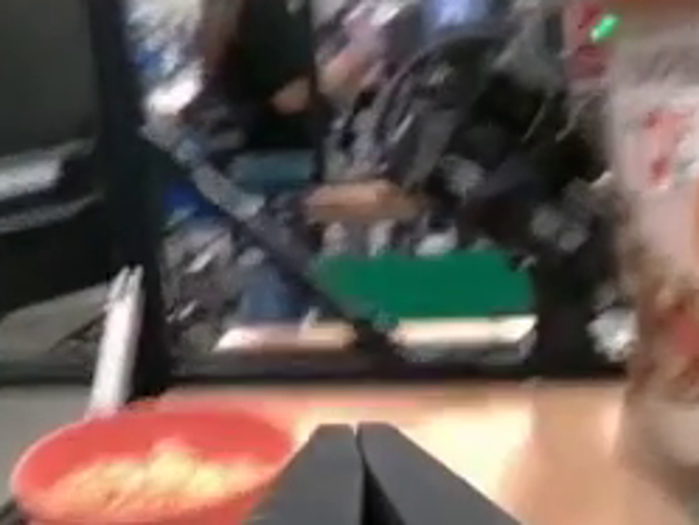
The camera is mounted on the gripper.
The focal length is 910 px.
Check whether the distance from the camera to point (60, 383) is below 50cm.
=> no
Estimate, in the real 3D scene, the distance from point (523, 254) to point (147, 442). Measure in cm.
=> 27.1cm or so.
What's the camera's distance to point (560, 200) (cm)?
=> It's about 60.6cm away.
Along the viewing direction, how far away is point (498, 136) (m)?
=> Roughly 0.617m.
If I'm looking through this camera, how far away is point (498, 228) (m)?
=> It's 0.597m away.
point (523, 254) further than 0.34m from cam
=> yes
